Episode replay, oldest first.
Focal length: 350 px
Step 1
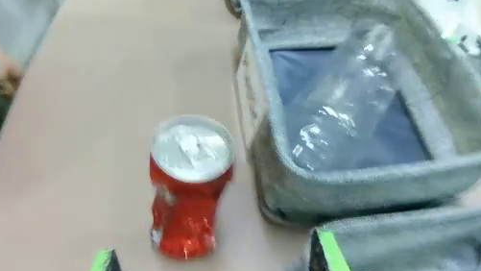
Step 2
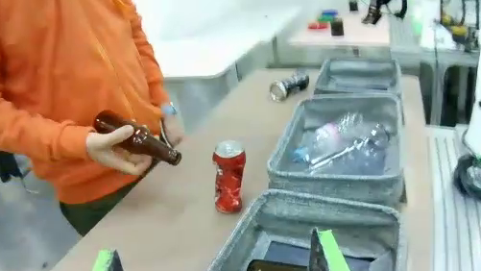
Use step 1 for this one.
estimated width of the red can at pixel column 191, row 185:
4.3 cm
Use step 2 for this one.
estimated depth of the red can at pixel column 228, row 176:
58.1 cm
